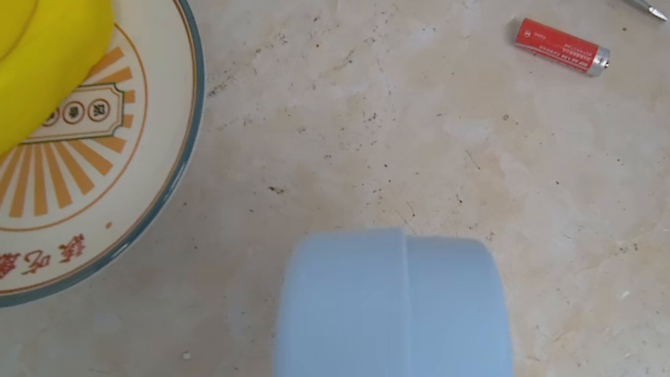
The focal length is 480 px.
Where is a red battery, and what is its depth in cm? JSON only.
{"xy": [546, 41], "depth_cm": 25.0}
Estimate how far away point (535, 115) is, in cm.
25.5
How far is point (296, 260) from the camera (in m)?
0.082
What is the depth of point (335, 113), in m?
0.259
